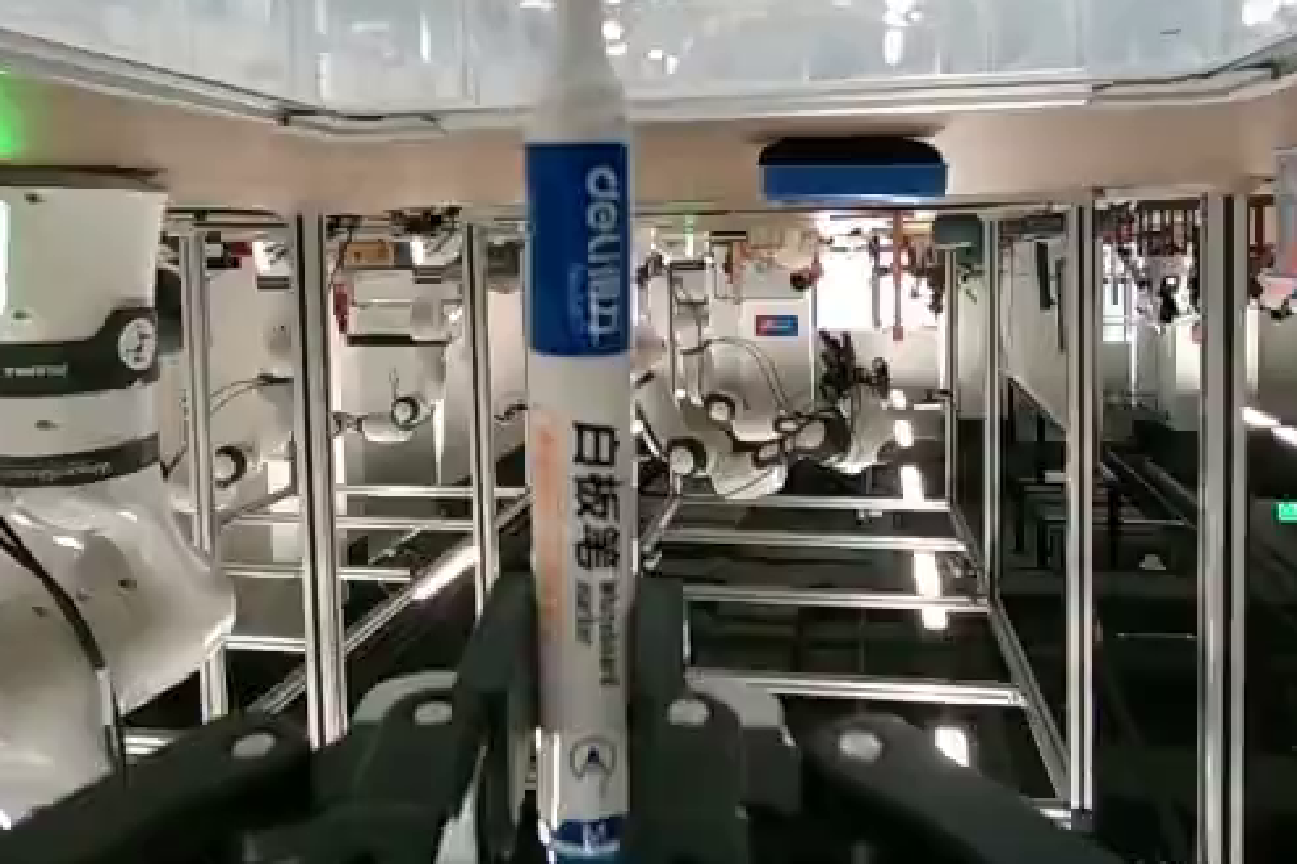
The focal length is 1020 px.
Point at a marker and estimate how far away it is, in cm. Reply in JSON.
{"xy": [578, 127], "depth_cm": 12.6}
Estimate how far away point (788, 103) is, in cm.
33.7
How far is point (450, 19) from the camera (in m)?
0.209
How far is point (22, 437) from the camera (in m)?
0.678
